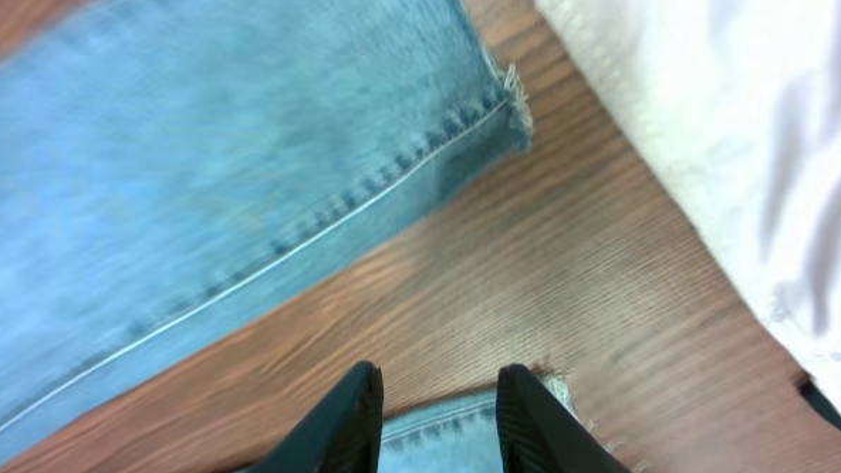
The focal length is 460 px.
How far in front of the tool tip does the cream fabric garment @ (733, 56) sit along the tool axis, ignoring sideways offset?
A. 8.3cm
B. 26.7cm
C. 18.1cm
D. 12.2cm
D
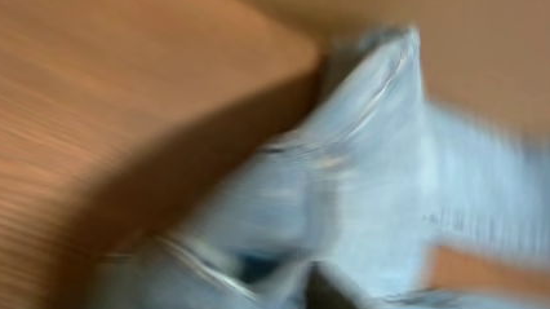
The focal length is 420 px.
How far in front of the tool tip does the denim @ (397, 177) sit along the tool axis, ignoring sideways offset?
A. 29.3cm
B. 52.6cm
A
